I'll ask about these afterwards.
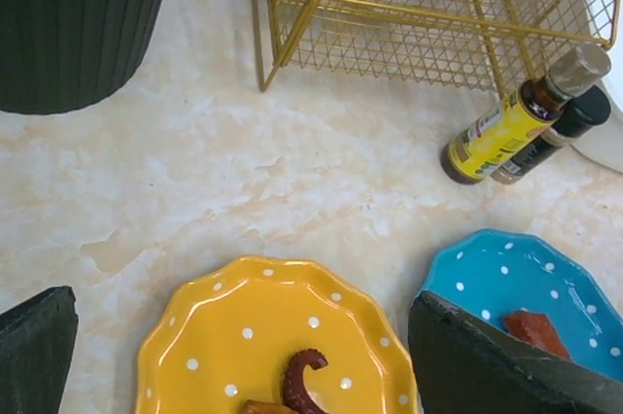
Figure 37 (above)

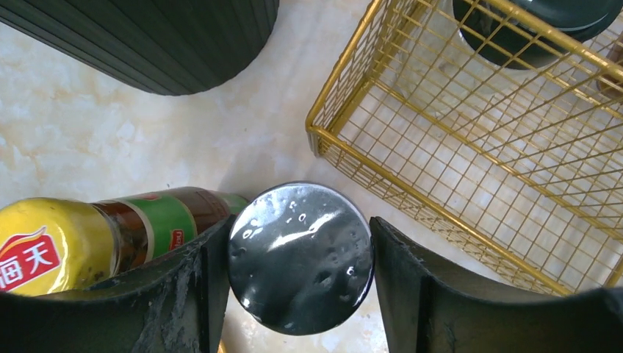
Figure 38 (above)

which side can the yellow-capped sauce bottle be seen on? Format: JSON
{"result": "left"}
